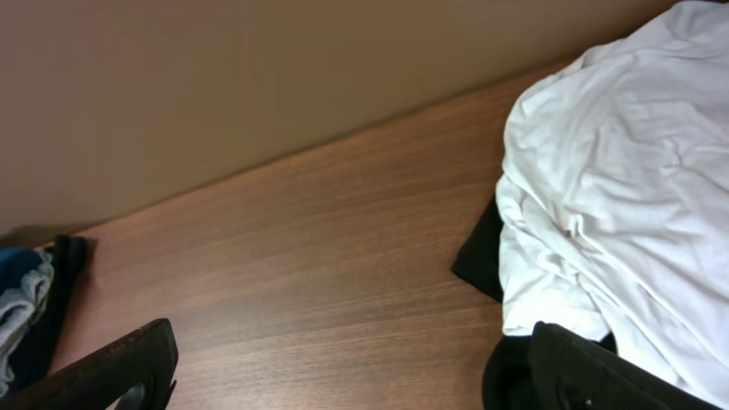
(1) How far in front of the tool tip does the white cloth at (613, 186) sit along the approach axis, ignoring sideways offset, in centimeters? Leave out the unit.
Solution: 21.3
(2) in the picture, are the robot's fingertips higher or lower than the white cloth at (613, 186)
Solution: lower
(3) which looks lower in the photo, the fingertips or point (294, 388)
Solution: point (294, 388)
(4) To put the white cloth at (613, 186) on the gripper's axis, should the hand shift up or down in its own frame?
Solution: down
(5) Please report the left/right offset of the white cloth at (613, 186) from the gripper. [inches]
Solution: 8.2 right
